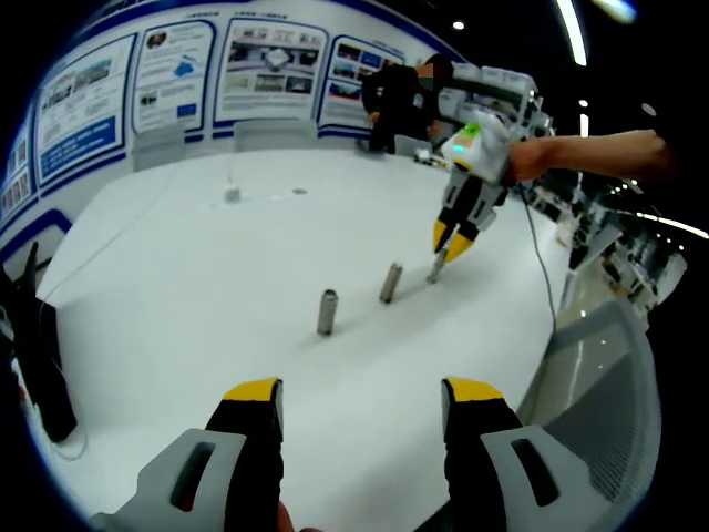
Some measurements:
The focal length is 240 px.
Give me the range from the camera to point column 208, row 136. Give it in centimetres. Answer in a sentence. The distance between the lens and point column 208, row 136 is 146.9 centimeters.
Give me the range from the camera to point column 441, row 336. Give it in centimetres. Answer in a sentence. The distance between the lens and point column 441, row 336 is 27.1 centimeters.
Give me the range from the camera to point column 309, row 413. Give it in centimetres. Answer in a sentence. The distance between the lens and point column 309, row 413 is 17.3 centimeters.
Give me the range from the camera to point column 273, row 278. Give it in centimetres. Answer in a sentence. The distance between the lens and point column 273, row 278 is 29.5 centimeters.
Give me the range from the camera to point column 266, row 100. Give it in centimetres. Answer in a sentence. The distance between the lens and point column 266, row 100 is 155.9 centimeters.
